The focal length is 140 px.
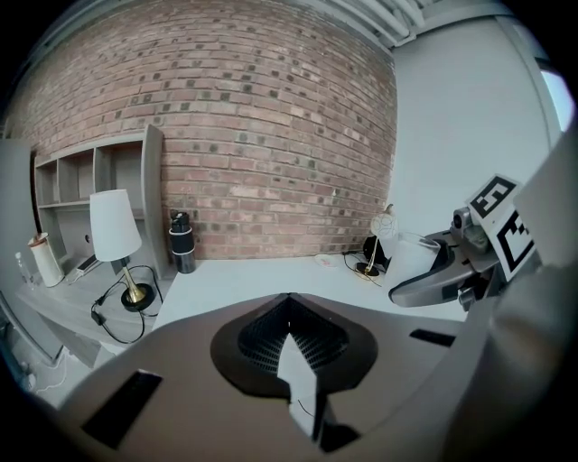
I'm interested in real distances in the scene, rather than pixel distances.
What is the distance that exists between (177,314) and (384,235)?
0.83 meters

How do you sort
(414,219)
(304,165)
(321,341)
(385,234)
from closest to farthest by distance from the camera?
1. (321,341)
2. (385,234)
3. (304,165)
4. (414,219)

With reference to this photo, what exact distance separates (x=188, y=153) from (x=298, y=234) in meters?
0.64

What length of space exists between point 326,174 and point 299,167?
16.0 centimetres

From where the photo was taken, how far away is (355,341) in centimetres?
4.0

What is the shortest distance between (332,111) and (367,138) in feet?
0.94

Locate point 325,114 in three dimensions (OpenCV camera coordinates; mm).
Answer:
(190, -586, 557)

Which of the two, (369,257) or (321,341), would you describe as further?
(369,257)

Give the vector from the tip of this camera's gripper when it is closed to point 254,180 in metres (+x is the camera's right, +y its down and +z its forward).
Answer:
(-0.156, -0.270, 0.457)

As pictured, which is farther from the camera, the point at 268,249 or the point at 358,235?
the point at 358,235

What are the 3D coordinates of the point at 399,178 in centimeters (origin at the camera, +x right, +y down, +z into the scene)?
(80.3, -37.0, 78.8)

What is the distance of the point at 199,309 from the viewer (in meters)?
0.35

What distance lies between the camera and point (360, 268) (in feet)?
2.28

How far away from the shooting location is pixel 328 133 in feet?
1.97

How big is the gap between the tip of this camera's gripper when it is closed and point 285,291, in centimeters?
44.3

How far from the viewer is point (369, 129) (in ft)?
2.18

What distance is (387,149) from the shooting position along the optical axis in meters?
0.76

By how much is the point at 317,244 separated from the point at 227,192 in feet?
1.86

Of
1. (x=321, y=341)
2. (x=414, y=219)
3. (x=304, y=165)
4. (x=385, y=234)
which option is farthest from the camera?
(x=414, y=219)

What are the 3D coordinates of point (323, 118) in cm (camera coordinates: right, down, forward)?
(17.9, -55.8, 56.3)

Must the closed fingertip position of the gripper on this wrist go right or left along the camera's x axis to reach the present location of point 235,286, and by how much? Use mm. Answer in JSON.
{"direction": "left", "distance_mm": 212}

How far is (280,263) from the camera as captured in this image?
0.69 m

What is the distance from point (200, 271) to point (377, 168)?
1.19 metres

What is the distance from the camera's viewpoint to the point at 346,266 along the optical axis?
749 mm

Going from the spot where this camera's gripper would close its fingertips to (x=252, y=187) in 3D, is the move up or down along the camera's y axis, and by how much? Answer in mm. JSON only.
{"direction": "up", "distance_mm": 239}

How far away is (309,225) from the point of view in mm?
739

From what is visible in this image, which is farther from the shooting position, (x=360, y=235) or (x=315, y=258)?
(x=360, y=235)
